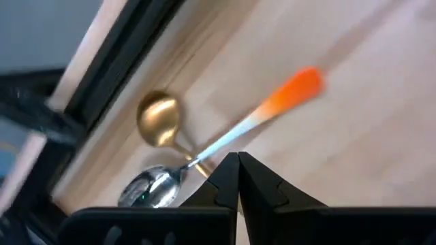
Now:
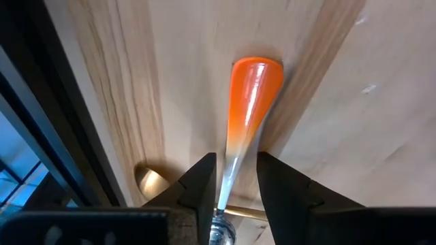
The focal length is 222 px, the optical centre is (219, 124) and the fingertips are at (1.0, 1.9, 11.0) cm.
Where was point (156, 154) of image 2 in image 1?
[178, 89]
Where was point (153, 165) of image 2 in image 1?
[171, 93]
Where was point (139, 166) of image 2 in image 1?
[156, 93]
